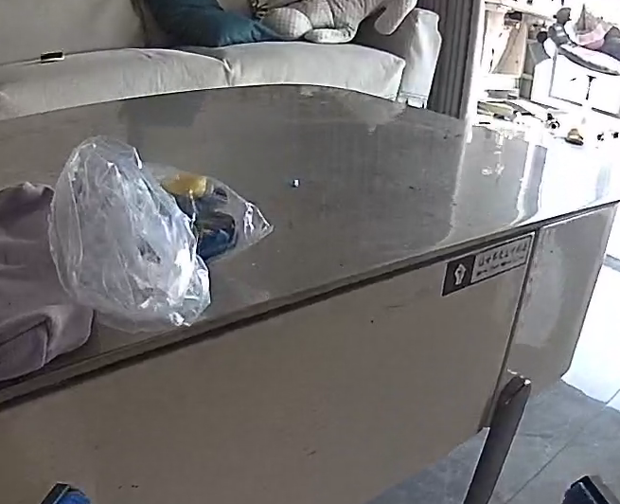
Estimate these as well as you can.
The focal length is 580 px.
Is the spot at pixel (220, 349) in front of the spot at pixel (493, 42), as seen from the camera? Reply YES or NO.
YES

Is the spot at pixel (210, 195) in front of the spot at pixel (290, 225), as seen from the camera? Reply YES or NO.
YES

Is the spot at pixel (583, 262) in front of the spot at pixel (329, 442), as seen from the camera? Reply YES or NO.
NO

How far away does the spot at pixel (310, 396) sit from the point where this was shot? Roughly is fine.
about 0.37 m

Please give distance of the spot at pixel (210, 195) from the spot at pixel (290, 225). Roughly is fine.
about 0.08 m

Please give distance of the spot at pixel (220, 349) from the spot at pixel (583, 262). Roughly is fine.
about 0.43 m

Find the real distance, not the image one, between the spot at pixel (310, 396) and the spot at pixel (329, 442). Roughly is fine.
about 0.06 m

